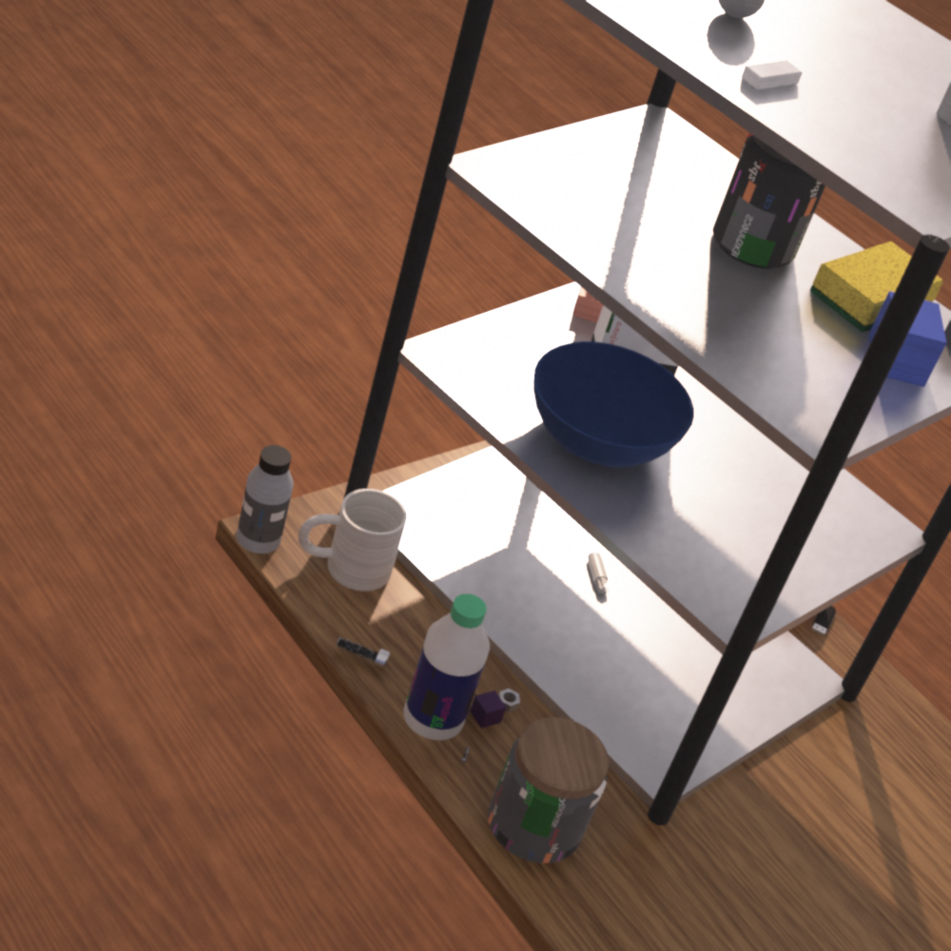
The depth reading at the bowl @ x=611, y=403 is 1.67 m.
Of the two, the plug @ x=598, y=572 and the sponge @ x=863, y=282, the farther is the plug.
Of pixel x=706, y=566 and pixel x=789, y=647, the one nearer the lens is pixel x=706, y=566.
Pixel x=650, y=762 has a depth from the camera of 1.63 m.
